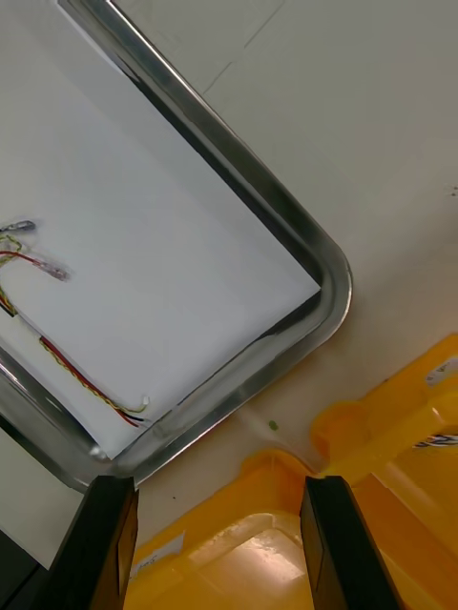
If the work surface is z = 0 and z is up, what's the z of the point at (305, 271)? about 0.6 inches
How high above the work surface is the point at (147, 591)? about 2.7 inches
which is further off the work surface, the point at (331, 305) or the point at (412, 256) the point at (331, 305)
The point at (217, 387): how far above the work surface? about 0.6 inches
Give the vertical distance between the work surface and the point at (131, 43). about 0.8 inches
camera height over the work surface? about 9.4 inches
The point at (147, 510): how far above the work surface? about 0.0 inches
